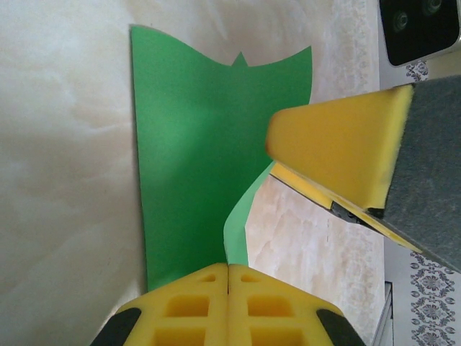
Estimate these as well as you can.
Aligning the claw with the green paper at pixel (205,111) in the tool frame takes 10mm left and 44mm up.
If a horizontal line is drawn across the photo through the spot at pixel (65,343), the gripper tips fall above it.
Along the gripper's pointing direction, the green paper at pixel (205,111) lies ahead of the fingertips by 50mm.
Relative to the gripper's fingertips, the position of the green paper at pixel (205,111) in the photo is higher.
